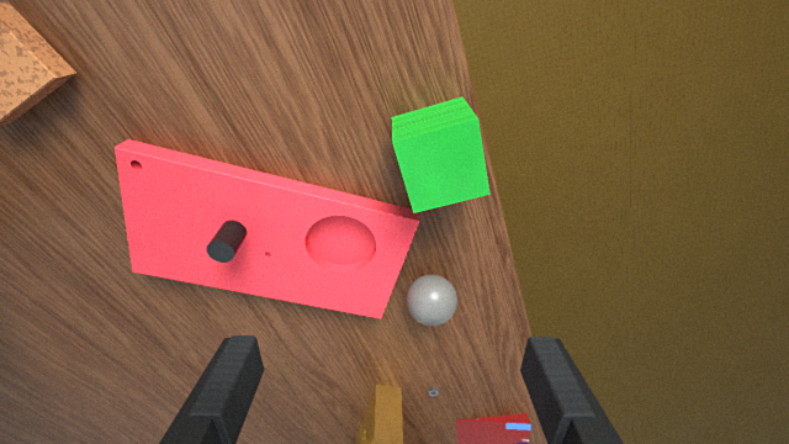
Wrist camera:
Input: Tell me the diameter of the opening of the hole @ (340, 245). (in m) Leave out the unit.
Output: 0.051
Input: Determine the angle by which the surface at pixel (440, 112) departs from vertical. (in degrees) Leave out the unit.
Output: 0
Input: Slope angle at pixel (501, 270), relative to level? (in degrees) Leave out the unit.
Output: 0
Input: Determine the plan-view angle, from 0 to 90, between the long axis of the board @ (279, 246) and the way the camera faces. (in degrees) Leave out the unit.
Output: 72
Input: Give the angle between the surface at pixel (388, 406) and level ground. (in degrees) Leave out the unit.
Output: 90
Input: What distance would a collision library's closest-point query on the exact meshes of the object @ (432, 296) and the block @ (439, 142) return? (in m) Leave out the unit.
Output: 0.078
